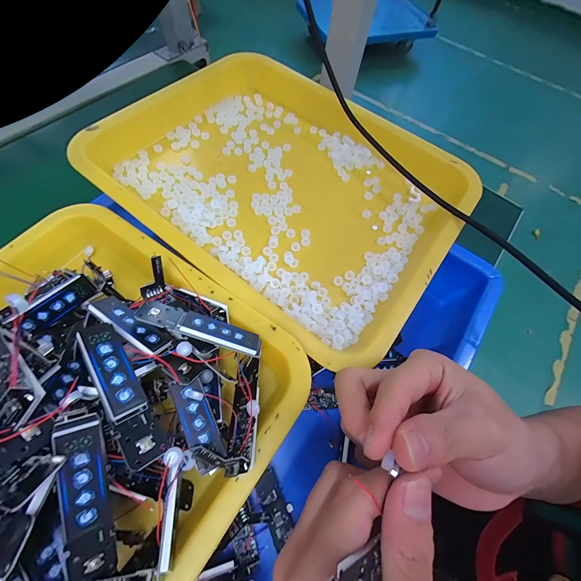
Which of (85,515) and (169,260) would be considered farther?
(169,260)

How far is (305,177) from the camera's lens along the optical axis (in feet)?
0.968

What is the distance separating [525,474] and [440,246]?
0.559ft

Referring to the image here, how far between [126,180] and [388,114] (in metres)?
2.032

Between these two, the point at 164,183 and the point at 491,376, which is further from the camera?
the point at 491,376

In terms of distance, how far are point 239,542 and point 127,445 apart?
0.507ft

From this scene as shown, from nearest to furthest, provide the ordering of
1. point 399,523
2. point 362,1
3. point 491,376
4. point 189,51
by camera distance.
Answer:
point 399,523, point 362,1, point 189,51, point 491,376

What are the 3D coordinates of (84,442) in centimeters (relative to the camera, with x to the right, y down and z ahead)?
(-9.3, 6.8, 12.4)

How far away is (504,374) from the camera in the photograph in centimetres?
121.2

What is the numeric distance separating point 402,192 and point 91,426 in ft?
1.068

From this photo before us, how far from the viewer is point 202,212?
0.263 m

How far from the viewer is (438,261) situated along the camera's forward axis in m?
0.233

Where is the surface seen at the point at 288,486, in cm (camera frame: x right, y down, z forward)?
(-0.2, 17.4, 24.4)

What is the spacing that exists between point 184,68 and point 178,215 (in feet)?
1.496

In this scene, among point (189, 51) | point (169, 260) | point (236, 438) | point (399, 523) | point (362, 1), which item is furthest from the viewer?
point (189, 51)

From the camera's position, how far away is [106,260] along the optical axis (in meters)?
0.253

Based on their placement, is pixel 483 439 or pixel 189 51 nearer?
pixel 483 439

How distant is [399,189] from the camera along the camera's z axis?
0.303 metres

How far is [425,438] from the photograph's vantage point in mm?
120

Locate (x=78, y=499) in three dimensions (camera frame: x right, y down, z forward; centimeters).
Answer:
(-9.5, 9.3, 12.3)

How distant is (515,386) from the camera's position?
1.187m

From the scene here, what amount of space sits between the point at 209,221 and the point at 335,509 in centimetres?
22.9

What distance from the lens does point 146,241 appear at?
0.740ft
